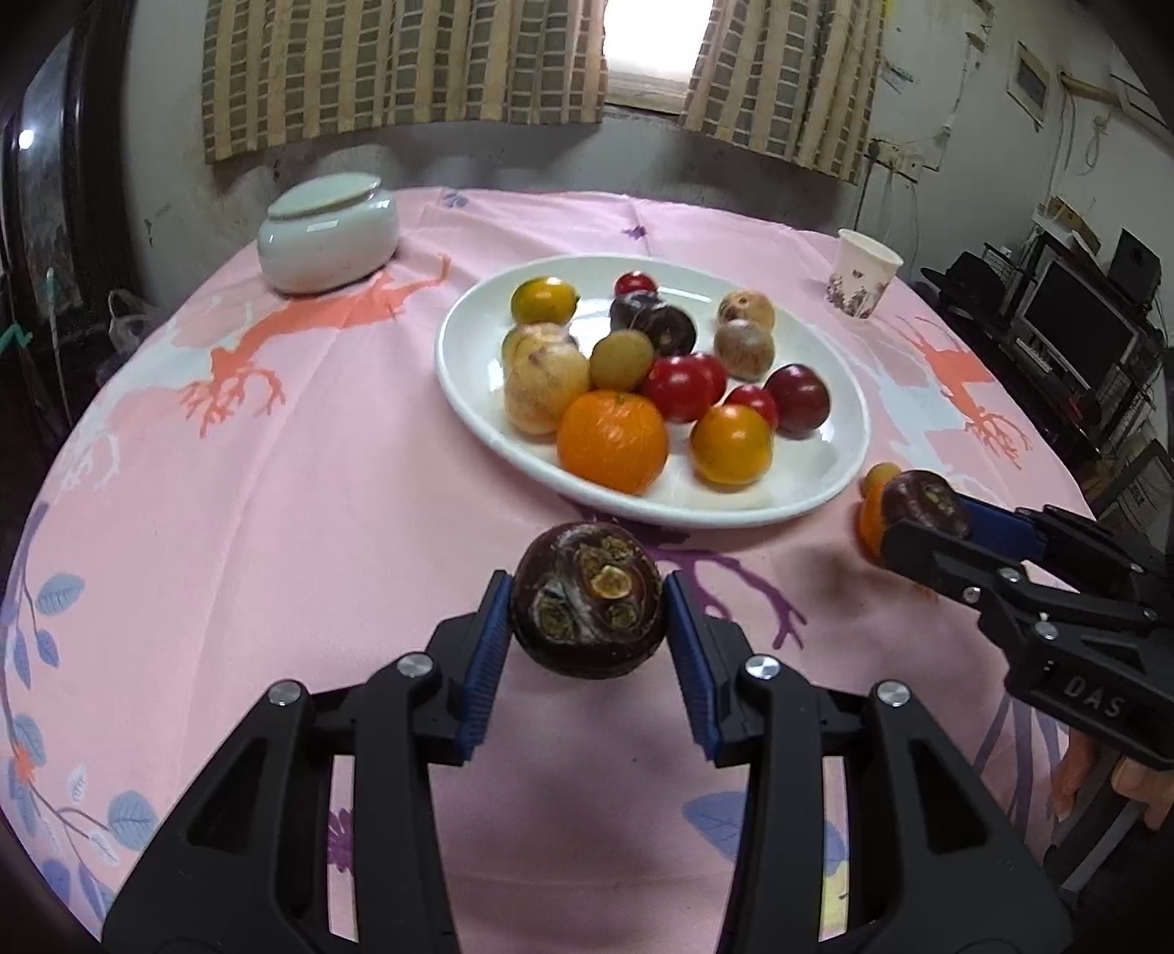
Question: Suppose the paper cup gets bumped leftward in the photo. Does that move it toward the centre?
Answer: yes

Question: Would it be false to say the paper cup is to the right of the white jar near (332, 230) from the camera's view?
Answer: no

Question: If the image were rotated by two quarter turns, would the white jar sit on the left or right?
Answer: right

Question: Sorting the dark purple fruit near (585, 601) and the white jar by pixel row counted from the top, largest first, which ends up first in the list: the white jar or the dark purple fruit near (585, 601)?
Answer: the dark purple fruit

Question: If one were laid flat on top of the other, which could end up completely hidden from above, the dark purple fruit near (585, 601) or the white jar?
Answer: the dark purple fruit

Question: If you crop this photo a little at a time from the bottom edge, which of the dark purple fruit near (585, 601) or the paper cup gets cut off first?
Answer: the dark purple fruit

